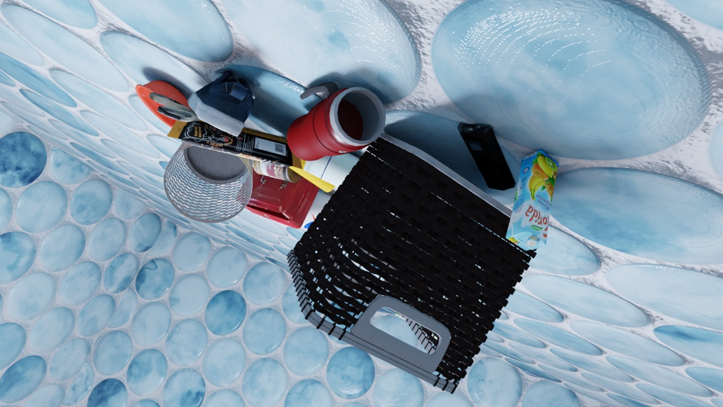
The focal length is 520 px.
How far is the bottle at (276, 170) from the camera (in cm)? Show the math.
Opposite edges: (252, 165), (301, 177)
Physical size across the line of sight ≈ 10.7 cm
Size in pixels = √((301 − 252)² + (177 − 165)²) = 50 px
Depth = focal length × physical size ÷ size in pixels = 520 × 10.7 ÷ 50 = 111.3 cm
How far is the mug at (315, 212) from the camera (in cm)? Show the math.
Opposite edges: (325, 192), (303, 231)
Physical size across the line of sight ≈ 10.5 cm
Size in pixels = √((325 − 303)² + (231 − 192)²) = 45 px
Depth = focal length × physical size ÷ size in pixels = 520 × 10.5 ÷ 45 = 121.3 cm
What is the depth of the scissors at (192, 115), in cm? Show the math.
Opposite edges: (150, 98), (242, 124)
Physical size across the line of sight ≈ 15.7 cm
Size in pixels = √((242 − 150)² + (124 − 98)²) = 96 px
Depth = focal length × physical size ÷ size in pixels = 520 × 15.7 ÷ 96 = 85.0 cm
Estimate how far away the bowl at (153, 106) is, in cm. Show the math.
Opposite edges: (136, 85), (175, 120)
Physical size across the line of sight ≈ 10.5 cm
Size in pixels = √((175 − 136)² + (120 − 85)²) = 52 px
Depth = focal length × physical size ÷ size in pixels = 520 × 10.5 ÷ 52 = 105.0 cm
